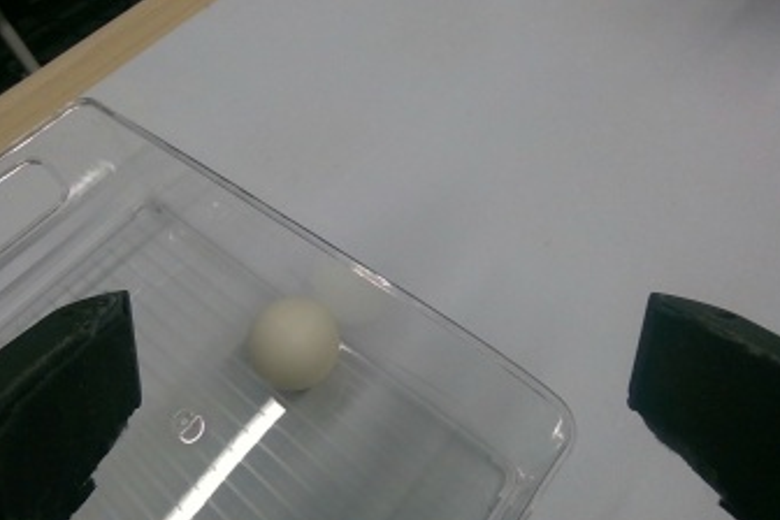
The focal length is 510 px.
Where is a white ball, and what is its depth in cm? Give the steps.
Pixel: (295, 330)
Opposite edges: (293, 298), (293, 388)
Size in pixels = 388 - 298 = 90 px
Physical size ~ 3.9 cm
Distance = focal length * physical size / size in pixels = 510 * 3.9 / 90 = 22.1 cm
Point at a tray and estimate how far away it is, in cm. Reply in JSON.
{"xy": [398, 460], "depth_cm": 21.8}
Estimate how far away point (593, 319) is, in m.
0.242
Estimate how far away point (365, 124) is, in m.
0.326
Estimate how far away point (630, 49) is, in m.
0.334
